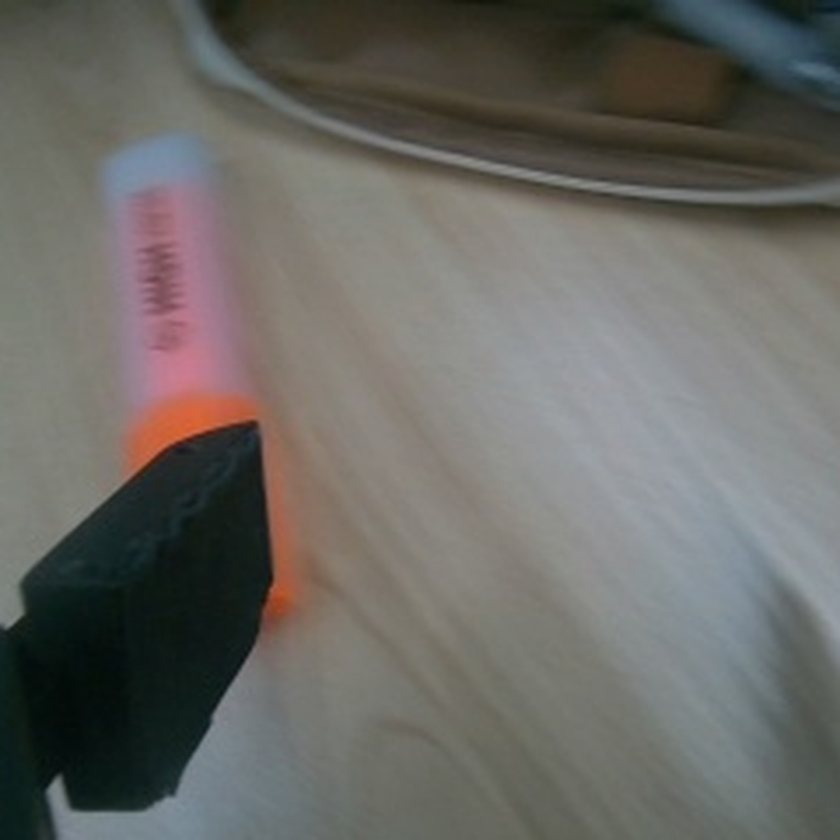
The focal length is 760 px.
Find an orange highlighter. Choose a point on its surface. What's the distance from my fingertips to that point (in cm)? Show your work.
Where the fingertips would meet: pixel (552, 463), depth ≈ 11.2 cm
Orange highlighter: pixel (190, 393), depth ≈ 14.1 cm
Ahead = object depth − fingertip depth = 14.1 − 11.2 = 2.9 cm
Right of the fingertips ≈ -6.5 cm
Down from the fingertips ≈ -1.1 cm
Straight-line distance = √(ahead² + right² + down²) = √(2.9² + (-6.5)² + (-1.1)²) = 7.2 cm
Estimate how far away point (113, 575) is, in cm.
6.3
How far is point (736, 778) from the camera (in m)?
0.110
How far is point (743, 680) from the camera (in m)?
0.116
